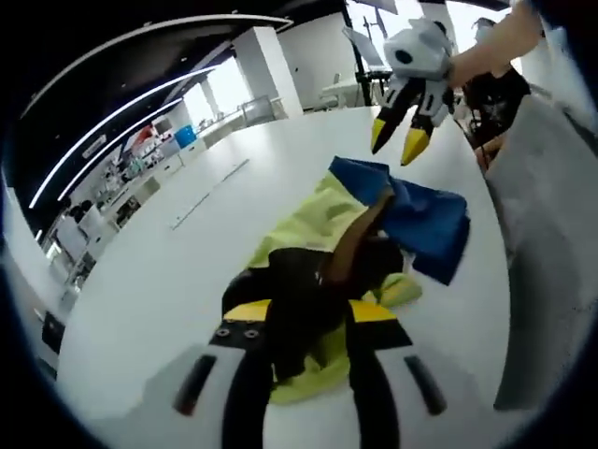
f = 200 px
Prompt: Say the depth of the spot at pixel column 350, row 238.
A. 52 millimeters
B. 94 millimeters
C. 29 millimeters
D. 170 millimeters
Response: D.

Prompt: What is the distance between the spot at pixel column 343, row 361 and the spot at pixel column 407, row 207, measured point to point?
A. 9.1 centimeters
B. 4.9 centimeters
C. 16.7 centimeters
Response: C.

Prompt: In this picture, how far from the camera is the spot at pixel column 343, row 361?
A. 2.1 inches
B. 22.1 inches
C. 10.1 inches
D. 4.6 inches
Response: D.

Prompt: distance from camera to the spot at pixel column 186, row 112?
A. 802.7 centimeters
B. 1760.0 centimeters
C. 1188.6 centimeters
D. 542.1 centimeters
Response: D.

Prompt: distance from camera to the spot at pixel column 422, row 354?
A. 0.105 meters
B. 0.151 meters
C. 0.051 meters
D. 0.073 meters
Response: A.

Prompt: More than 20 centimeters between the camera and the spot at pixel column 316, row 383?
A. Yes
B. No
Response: B.

